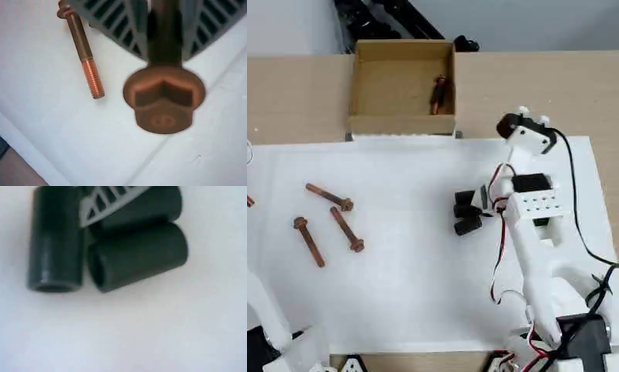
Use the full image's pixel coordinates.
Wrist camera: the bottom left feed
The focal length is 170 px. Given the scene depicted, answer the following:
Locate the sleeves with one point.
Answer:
[137,260]

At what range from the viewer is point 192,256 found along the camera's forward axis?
14.7cm
